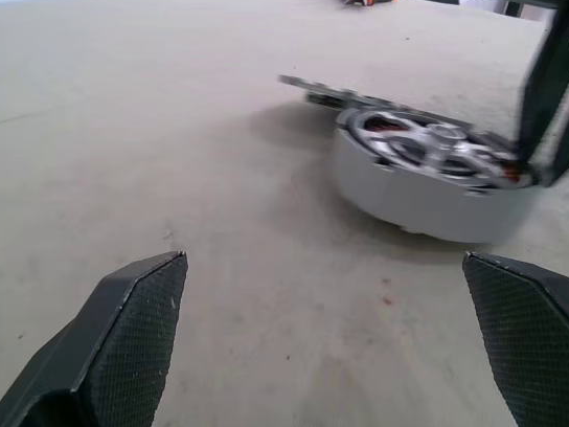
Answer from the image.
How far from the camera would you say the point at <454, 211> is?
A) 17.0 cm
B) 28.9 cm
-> A
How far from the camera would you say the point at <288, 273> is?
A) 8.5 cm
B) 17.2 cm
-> B
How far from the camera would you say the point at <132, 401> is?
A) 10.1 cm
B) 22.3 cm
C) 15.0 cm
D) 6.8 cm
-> D
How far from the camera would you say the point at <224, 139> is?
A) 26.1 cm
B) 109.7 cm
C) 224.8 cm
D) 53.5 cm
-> A
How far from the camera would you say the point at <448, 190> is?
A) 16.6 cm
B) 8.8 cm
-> A
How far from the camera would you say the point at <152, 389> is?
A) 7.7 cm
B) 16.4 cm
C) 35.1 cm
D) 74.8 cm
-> A
